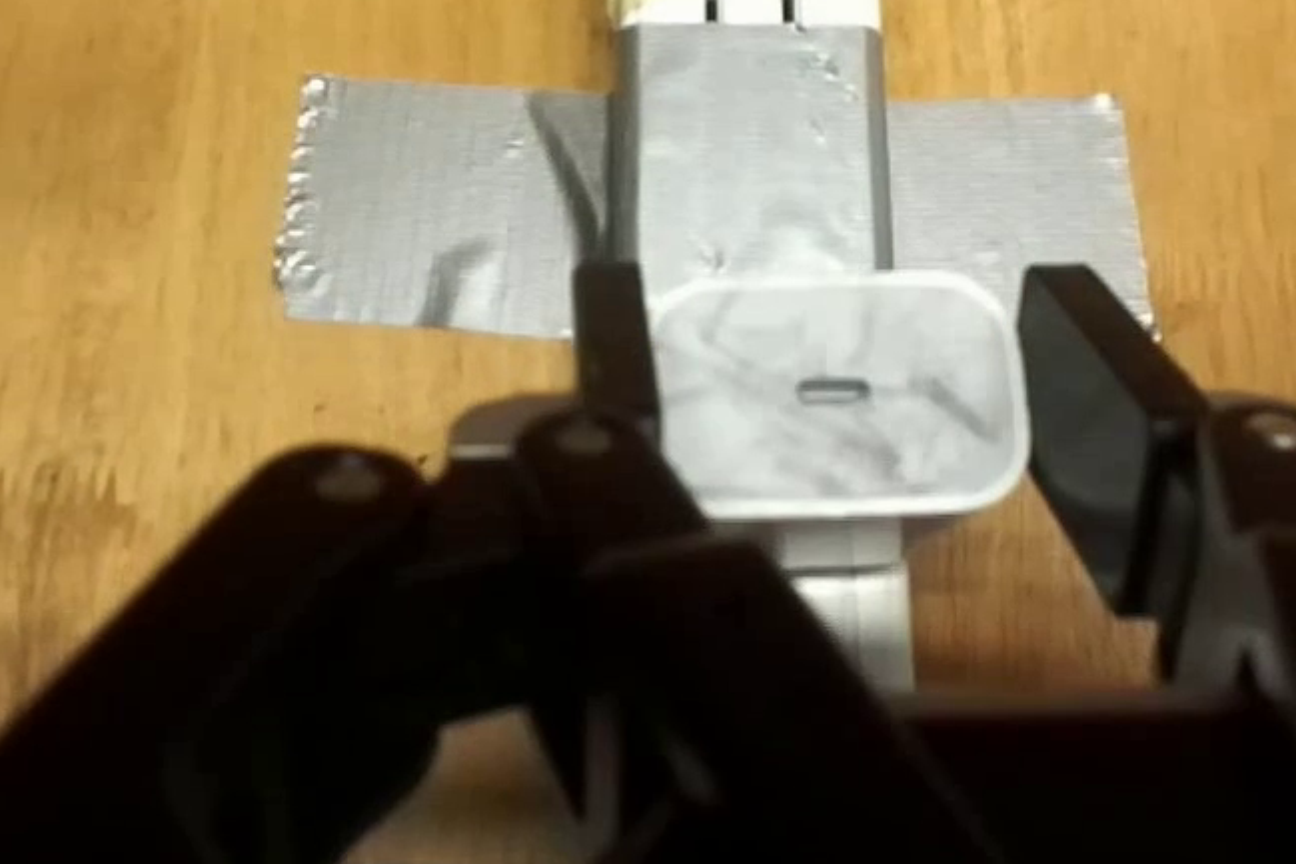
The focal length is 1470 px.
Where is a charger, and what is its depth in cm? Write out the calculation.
Pixel: (835, 430)
Endpoints: (835, 275), (839, 520)
Size in the image = √((839 − 835)² + (520 − 275)²) = 245 px
Physical size ≈ 2.8 cm
Depth = focal length × physical size ÷ size in the image = 1470 × 2.8 ÷ 245 = 16.8 cm
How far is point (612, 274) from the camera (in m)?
0.163
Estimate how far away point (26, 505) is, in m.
0.253
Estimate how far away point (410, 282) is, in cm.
26.4
